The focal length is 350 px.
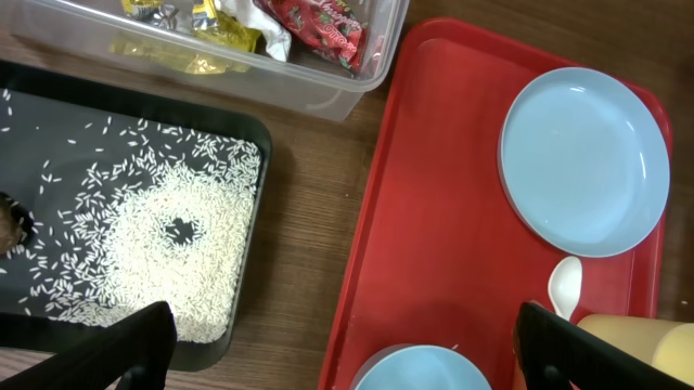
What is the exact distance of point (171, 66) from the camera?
27.3 cm

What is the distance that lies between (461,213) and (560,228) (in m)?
0.102

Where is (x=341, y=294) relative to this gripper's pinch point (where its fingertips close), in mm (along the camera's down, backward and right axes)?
(50, -205, -4)

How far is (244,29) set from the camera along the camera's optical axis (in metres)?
0.284

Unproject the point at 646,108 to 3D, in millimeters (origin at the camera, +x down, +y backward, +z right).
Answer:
(-88, -351, 302)

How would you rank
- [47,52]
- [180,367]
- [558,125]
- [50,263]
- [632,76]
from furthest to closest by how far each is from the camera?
1. [632,76]
2. [558,125]
3. [47,52]
4. [50,263]
5. [180,367]

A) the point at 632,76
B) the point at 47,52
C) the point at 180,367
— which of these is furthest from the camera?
the point at 632,76

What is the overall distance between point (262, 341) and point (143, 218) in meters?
0.137

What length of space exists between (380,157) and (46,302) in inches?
11.11

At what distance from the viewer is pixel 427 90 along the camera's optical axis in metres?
0.337

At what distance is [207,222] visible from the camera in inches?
11.21

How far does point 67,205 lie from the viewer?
269 mm

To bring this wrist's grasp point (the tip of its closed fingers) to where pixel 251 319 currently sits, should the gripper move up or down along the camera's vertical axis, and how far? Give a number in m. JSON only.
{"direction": "down", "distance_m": 0.066}

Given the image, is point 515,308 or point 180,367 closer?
point 180,367

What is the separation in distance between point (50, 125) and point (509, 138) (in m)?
0.396

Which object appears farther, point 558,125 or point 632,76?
point 632,76

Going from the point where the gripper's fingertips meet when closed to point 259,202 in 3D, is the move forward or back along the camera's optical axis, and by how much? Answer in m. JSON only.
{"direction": "forward", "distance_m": 0.180}

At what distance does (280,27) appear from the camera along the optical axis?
0.290 meters

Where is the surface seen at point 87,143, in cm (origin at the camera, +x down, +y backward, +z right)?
(-4.2, -27.7, -20.7)

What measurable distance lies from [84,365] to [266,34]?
11.17 inches

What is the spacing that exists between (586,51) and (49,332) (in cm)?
55.3

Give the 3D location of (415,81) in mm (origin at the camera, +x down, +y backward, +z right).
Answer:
(-109, -336, 65)

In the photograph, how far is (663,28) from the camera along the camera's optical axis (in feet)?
1.316

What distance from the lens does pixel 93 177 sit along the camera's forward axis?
0.275 meters

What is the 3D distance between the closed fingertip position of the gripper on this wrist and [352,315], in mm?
212

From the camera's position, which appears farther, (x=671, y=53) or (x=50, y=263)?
(x=671, y=53)

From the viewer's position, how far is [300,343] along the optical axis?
28.9cm
